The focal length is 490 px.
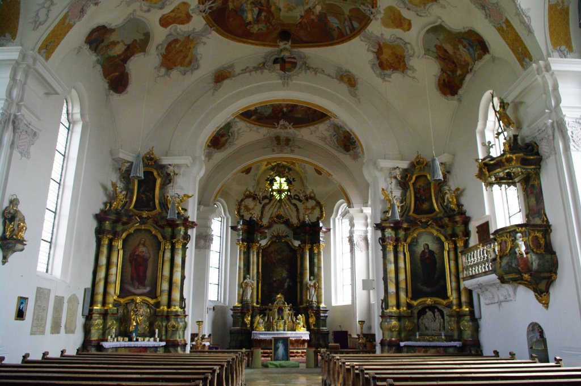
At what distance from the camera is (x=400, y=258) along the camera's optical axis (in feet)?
47.2

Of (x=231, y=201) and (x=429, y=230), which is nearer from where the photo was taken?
(x=429, y=230)

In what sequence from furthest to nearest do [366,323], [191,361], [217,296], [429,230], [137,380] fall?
[217,296], [366,323], [429,230], [191,361], [137,380]

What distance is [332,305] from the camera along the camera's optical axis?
23250mm

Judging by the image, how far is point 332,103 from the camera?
1616 cm

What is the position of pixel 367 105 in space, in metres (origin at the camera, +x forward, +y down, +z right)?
(15.96, -2.83, 2.49)

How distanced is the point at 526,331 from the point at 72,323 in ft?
34.8

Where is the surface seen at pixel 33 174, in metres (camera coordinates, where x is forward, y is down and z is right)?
(9.94, -0.37, -5.20)

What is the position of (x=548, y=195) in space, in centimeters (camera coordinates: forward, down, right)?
(984, 5, 517)

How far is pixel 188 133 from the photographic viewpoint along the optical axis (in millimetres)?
15578

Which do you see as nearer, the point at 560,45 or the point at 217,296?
the point at 560,45

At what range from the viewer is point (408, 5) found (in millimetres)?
12711

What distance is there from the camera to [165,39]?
45.6 feet

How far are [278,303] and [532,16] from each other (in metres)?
15.8

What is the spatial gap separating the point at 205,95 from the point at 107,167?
12.7 ft

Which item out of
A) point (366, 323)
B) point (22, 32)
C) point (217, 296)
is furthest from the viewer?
point (217, 296)

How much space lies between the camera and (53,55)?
34.4 feet

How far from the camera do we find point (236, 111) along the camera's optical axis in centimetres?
1636

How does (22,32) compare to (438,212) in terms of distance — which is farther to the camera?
(438,212)

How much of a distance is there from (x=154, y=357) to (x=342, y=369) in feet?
12.0

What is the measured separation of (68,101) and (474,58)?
1068 cm

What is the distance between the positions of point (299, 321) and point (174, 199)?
9.87 metres

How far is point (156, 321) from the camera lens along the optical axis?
1374 cm
